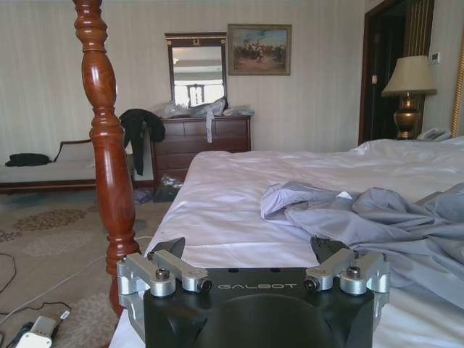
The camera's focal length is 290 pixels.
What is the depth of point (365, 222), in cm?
44.7
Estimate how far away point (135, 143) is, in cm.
292.9
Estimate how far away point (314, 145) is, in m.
3.959
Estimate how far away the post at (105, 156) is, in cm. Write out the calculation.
Physical size ≈ 7.5 cm
Edges: (95, 158), (124, 154)
Apparent size = sqrt((124 - 95)^2 + (158 - 154)^2) = 29 px
Distance = focal length * physical size / apparent size = 290 * 7.5 / 29 = 75.0 cm
